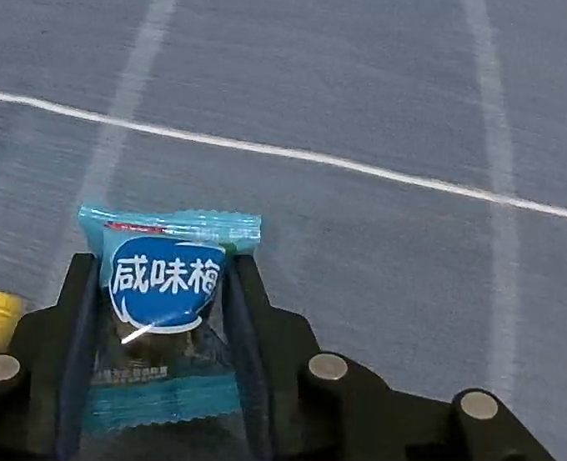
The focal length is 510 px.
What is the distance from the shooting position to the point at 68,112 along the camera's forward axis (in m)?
0.146

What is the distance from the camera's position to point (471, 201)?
6.08 inches

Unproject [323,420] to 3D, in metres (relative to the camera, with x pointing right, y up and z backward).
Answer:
(0.007, -0.030, -0.078)

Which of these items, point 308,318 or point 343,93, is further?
point 343,93

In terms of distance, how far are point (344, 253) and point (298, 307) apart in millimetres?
20

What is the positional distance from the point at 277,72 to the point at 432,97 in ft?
0.178

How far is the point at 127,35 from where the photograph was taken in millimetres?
161

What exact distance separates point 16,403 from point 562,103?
19.9cm

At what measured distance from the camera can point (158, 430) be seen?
4.65 inches

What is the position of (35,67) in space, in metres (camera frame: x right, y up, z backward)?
(-0.082, 0.054, -0.151)

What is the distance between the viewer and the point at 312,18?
0.174 metres

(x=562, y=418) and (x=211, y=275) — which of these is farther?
(x=562, y=418)

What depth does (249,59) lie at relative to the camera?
0.536 ft

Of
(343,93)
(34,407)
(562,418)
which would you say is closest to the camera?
(34,407)

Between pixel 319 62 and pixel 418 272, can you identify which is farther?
pixel 319 62

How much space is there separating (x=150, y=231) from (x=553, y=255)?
0.126m

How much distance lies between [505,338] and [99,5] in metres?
0.176

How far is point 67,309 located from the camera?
8.7cm

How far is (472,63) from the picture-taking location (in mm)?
177

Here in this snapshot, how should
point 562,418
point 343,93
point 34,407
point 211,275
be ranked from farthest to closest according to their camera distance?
point 343,93 → point 562,418 → point 211,275 → point 34,407

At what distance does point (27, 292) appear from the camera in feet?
0.409

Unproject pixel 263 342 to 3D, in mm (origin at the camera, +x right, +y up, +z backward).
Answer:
(-3, -20, -90)

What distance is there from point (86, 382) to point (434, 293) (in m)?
0.096
